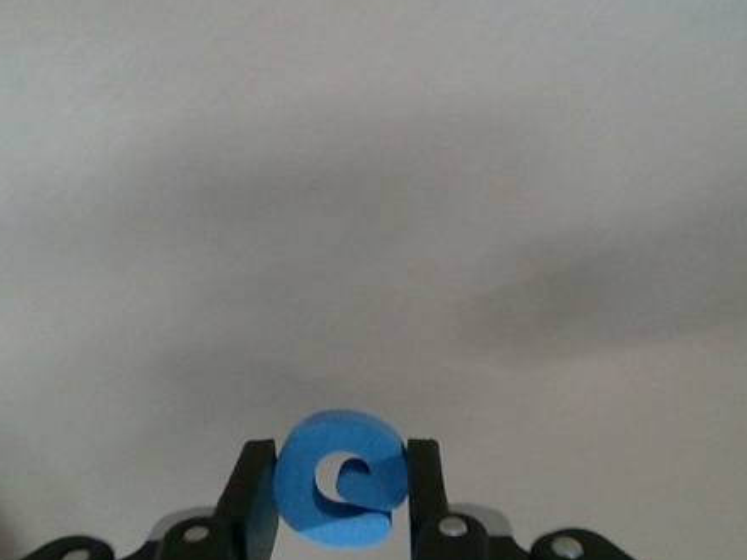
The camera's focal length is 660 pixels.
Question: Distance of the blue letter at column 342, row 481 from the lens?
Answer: The blue letter at column 342, row 481 sits about 145 mm away.

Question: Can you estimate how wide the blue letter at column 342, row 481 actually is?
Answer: I'd estimate 29 mm.

